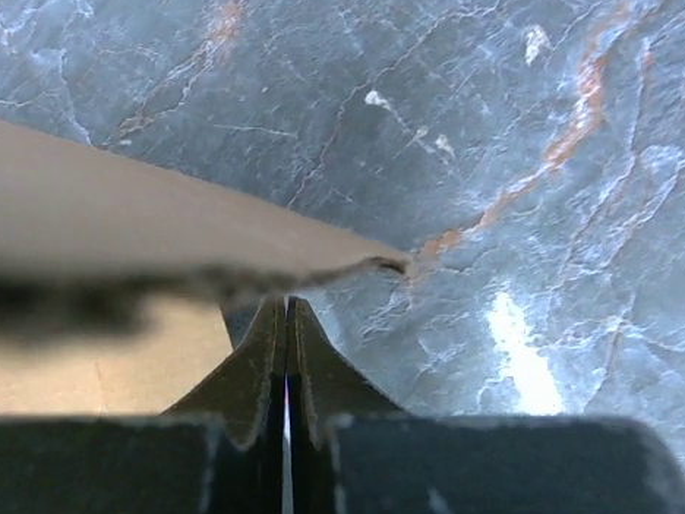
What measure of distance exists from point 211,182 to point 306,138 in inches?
1.35

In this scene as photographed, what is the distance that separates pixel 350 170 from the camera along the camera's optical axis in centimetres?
17.7

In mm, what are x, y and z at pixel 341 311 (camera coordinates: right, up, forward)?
(-1, -17, 178)

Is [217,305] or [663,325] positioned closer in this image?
[663,325]

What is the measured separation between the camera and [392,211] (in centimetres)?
17.5

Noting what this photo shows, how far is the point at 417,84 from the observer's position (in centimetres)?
17.3

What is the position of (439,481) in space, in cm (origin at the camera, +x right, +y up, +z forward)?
(0.5, -1.2, 3.3)

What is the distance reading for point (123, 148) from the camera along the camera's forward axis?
0.189 metres

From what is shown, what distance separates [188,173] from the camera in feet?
0.607

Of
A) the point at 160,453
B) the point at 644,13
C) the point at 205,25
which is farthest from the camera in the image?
the point at 205,25

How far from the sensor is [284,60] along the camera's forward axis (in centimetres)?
18.0

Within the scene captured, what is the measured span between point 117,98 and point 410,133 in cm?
10.0

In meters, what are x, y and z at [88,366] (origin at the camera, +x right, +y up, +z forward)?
(-0.086, -0.037, 0.187)

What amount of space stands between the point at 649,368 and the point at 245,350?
0.389 ft

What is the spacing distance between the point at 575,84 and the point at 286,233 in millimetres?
95

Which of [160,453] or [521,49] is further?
[521,49]

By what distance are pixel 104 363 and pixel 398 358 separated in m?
0.097

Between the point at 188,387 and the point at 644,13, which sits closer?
the point at 644,13

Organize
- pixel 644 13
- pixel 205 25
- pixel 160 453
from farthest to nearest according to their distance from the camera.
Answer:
1. pixel 205 25
2. pixel 644 13
3. pixel 160 453

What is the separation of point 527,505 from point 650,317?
0.152 m

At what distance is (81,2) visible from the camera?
0.191m

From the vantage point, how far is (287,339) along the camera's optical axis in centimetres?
11.4

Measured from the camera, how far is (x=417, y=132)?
0.173 meters
